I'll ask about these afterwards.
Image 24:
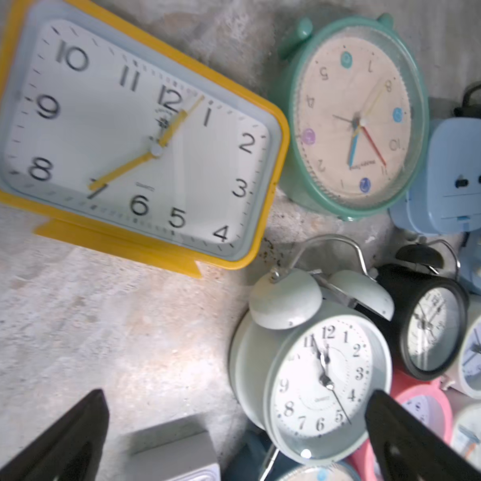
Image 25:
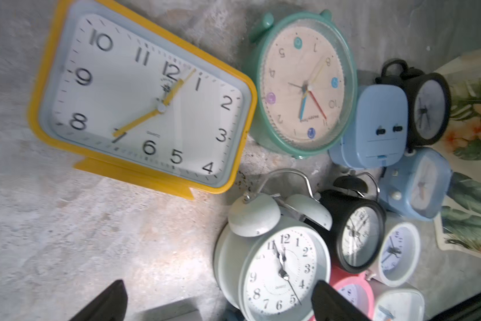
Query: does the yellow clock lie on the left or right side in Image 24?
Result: Left.
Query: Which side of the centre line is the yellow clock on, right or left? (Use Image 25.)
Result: Left.
